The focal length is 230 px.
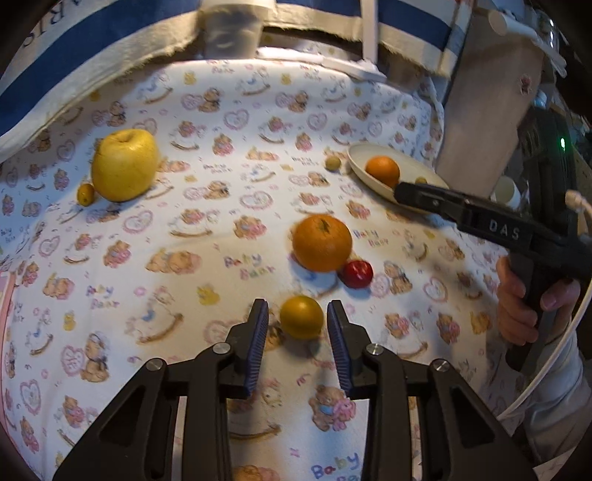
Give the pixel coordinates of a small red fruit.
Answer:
[357, 273]

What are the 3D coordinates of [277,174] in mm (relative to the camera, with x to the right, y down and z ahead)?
(-23, -97, 289)

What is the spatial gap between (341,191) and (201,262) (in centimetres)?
19.6

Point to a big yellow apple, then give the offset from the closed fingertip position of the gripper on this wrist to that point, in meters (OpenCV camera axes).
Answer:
[125,164], offset (-0.174, -0.120, 0.044)

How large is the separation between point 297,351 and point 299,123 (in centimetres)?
32.4

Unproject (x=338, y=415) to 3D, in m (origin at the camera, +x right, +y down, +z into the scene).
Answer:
(0.028, 0.107, 0.114)

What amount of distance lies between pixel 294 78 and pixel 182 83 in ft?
0.513

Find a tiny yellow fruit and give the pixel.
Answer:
(86,194)

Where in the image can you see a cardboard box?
[488,96]

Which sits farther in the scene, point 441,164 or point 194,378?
point 441,164

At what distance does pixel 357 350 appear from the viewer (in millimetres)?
74

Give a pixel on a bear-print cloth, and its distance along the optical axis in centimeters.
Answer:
(207, 236), 19.6 centimeters

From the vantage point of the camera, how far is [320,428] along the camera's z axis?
0.107 metres

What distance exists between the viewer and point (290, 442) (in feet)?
0.324

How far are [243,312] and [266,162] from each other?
0.226 meters

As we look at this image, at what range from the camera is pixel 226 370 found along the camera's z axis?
0.230 ft

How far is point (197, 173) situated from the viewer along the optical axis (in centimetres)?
26.5

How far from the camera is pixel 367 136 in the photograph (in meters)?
0.388

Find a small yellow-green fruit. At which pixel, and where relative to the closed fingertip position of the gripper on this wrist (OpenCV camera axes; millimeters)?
(302,316), offset (4, 6, 0)

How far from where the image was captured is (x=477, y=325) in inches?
6.86

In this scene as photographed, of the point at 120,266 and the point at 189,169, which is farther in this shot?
the point at 189,169

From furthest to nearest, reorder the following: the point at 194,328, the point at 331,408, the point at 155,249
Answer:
the point at 155,249, the point at 194,328, the point at 331,408

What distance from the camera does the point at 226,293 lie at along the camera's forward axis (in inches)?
6.39
